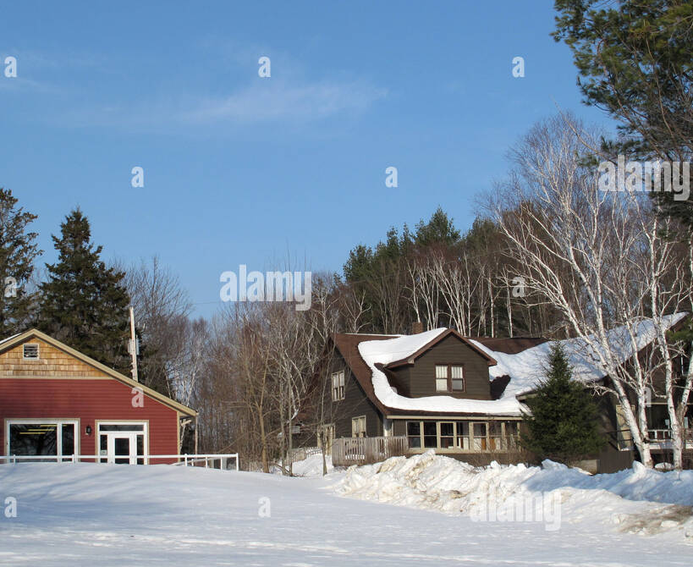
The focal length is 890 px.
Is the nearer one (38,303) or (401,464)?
(401,464)

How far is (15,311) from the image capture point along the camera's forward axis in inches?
2130

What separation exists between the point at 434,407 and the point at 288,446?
319 inches

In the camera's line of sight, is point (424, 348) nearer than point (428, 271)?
Yes

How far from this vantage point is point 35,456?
1251 inches

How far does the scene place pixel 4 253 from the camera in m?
56.1

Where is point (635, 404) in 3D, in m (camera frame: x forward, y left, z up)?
(41.16, -12.95, -5.46)

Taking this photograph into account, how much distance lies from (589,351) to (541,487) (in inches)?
524

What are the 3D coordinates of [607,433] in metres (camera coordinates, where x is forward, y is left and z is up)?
(39.15, -11.15, -6.48)

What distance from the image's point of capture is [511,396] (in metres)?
45.6

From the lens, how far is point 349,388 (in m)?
47.5

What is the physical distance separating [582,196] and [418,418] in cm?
1443

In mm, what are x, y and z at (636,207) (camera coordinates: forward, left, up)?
(33089, -10317, 2672)

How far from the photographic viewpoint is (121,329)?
52.3m

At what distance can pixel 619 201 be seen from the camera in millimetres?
32883

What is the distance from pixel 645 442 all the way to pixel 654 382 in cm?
937

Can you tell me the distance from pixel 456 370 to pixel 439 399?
6.71 ft

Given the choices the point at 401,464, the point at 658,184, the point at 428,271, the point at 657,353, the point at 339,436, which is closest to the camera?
the point at 658,184

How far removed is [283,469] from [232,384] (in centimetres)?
1244

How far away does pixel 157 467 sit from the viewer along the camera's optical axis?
2767cm

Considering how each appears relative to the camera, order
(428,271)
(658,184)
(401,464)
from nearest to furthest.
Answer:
1. (658,184)
2. (401,464)
3. (428,271)

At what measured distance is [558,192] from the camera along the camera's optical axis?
3219 cm

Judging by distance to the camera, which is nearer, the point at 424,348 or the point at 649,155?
the point at 649,155
